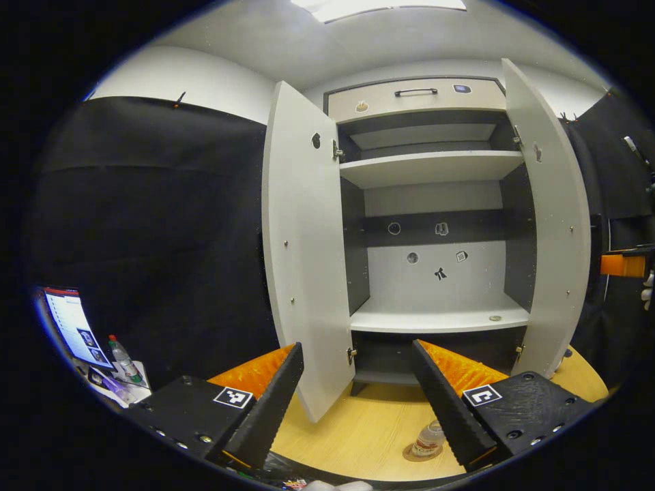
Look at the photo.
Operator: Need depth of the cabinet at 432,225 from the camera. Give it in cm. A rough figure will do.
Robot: Approximately 64 cm.
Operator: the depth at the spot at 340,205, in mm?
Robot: I'd estimate 499 mm.
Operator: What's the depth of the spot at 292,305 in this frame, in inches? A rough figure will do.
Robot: Roughly 12 in.
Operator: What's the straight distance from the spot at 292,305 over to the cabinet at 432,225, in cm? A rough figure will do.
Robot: Close to 54 cm.
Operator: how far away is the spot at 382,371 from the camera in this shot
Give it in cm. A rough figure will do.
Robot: About 51 cm from the camera.
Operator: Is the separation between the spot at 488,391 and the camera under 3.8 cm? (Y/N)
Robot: N.
